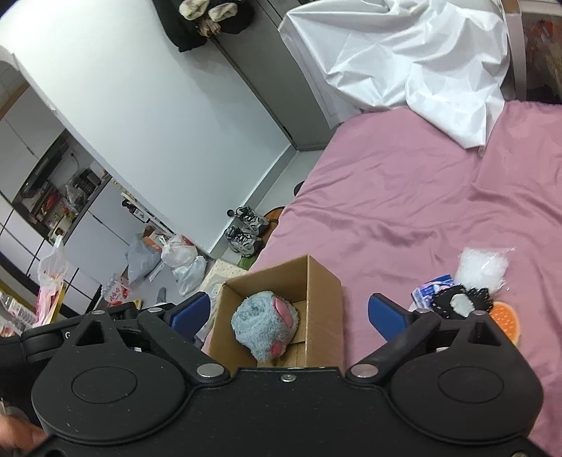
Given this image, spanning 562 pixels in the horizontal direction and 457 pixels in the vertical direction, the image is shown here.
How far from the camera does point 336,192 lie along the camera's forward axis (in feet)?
1.627

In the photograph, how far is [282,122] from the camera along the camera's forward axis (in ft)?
5.223

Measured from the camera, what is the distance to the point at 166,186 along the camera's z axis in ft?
4.007

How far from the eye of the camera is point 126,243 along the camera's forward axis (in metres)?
2.119

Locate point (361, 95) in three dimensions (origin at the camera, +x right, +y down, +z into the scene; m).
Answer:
(0.185, -0.343, 0.584)

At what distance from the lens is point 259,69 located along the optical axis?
50.19 inches

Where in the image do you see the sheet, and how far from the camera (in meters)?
(404, 197), 0.388 meters

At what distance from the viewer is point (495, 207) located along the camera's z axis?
0.274 meters

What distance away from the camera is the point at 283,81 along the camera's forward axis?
1.277 metres

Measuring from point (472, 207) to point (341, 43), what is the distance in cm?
58.8

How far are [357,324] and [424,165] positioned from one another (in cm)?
28.8

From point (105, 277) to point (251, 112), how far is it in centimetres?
197.9

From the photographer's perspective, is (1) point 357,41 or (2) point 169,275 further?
(2) point 169,275

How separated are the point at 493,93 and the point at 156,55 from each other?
4.729 feet

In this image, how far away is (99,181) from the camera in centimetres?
199.8

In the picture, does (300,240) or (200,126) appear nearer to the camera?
(300,240)

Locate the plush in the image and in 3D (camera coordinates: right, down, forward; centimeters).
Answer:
(263, 327), at (-3.0, 12.0, 31.4)

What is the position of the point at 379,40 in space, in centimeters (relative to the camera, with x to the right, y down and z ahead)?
(26.7, -55.6, 58.4)
